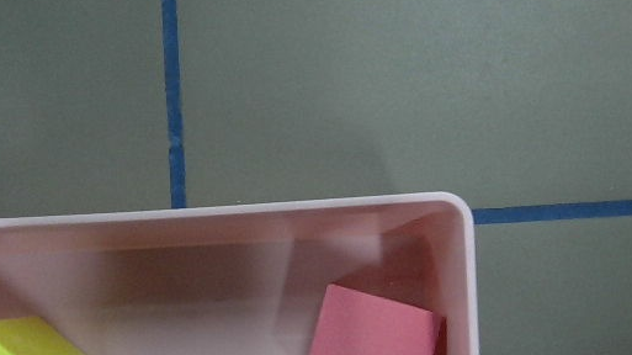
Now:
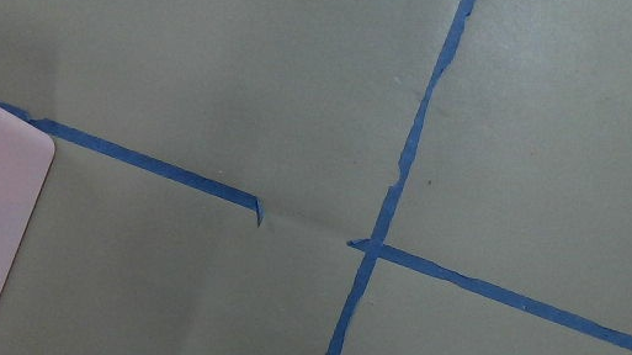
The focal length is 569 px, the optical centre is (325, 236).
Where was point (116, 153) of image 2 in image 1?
[494, 218]
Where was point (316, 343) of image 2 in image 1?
out of view
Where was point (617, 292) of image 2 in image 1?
out of view
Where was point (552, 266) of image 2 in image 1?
out of view
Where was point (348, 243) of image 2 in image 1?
out of view
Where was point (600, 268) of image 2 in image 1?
out of view
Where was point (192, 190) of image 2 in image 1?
[592, 220]
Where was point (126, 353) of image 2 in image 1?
out of view
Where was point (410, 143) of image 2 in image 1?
out of view
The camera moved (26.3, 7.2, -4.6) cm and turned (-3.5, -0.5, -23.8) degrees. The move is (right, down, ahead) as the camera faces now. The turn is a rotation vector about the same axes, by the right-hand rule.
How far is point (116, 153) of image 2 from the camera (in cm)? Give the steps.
Same point in image 1: (494, 218)
Lens distortion: small
Without the rotation = (494, 218) rotated by (3.5, 0.5, 23.8) degrees = (499, 255)
Parallax in x = 499 - 116 = 383 px
Pixels from centre = 499 - 325 = 174 px
Depth = (focal length * move right - pixels from centre * move ahead) / parallax = (569 * 26.3 - 174 * (-4.6)) / 383 = (14964.7 - (-800.4)) / 383 = 15765.1 / 383 = 41.2 cm
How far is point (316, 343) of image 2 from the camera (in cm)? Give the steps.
Same point in image 1: out of view, so can't triangulate
Estimated depth ~ 40.1 cm
